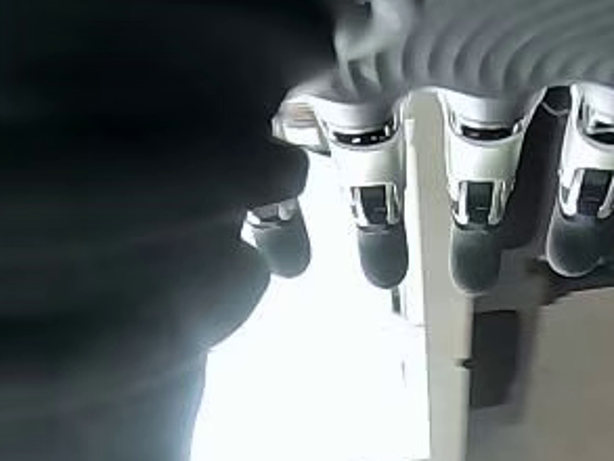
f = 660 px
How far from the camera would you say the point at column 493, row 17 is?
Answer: 7.8 cm
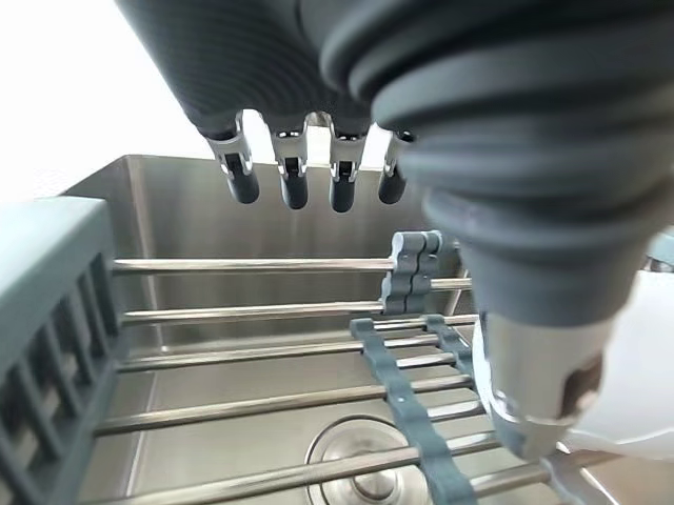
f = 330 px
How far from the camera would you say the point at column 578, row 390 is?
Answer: 7.1 cm
